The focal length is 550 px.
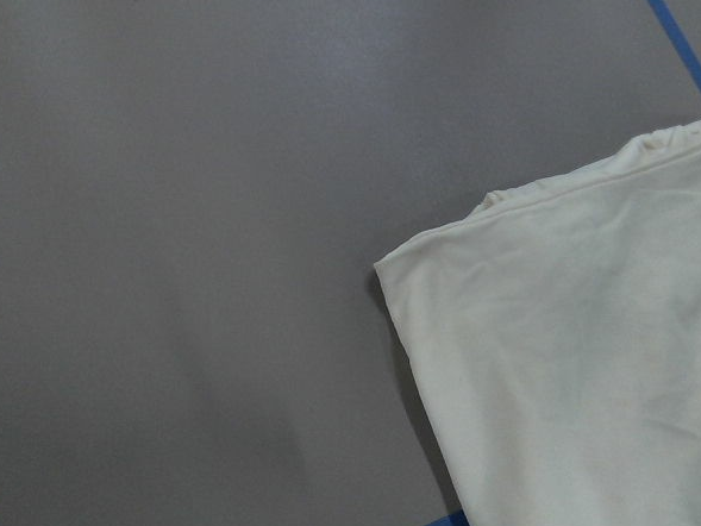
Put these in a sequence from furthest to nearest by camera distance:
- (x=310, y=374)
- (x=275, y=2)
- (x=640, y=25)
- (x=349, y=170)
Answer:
(x=640, y=25)
(x=275, y=2)
(x=349, y=170)
(x=310, y=374)

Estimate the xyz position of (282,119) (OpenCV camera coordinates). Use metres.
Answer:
(-0.033, -0.070, 0.269)

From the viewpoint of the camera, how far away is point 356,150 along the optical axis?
27.0 centimetres

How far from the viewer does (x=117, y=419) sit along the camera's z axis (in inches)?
8.80

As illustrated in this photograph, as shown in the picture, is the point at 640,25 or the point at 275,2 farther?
the point at 640,25

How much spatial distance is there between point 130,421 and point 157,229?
0.083 m

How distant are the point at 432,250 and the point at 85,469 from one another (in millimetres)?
171

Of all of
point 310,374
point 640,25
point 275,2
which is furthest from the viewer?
point 640,25

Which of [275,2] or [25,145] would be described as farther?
[275,2]

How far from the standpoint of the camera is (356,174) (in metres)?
0.266

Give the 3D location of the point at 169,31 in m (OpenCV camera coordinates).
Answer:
(-0.090, -0.115, 0.275)

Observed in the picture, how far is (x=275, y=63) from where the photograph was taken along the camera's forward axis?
27.7cm

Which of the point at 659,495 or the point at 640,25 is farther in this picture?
the point at 640,25

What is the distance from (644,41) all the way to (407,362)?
0.227 meters

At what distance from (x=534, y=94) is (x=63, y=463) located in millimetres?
278

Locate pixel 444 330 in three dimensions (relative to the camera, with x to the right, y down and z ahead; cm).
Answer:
(4.2, 3.0, 24.8)

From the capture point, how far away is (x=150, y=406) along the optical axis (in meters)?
0.226

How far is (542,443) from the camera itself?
24.1cm

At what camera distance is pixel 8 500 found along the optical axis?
0.692 feet

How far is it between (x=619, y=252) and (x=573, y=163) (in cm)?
5.1

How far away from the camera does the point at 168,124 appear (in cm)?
26.1

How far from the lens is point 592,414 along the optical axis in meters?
0.247

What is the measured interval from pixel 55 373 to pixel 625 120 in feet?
0.984
